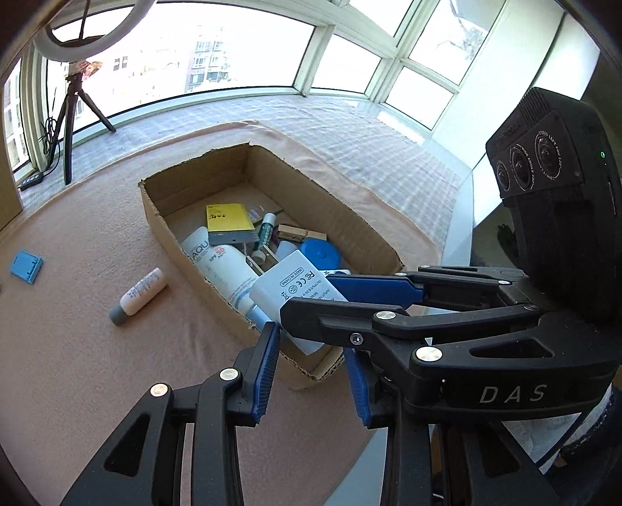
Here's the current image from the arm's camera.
For the adapter at pixel (296, 280) and the spot at (261, 231), whose distance to the camera is larger? Format: JSON
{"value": "spot at (261, 231)"}

For the small bottle at pixel (140, 290) and the spot at (477, 108), whose distance to the camera is larger? Format: JSON
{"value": "spot at (477, 108)"}

For the spot at (488, 152) and the spot at (408, 97), whose distance to the camera is larger? Format: JSON
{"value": "spot at (408, 97)"}

For the spot at (380, 307) and the spot at (439, 121), whose distance to the camera is larger? Format: JSON
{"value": "spot at (439, 121)"}

How far off is the spot at (262, 90) from whoever took this picture in centimeters? Format: JSON
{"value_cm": 64.4}

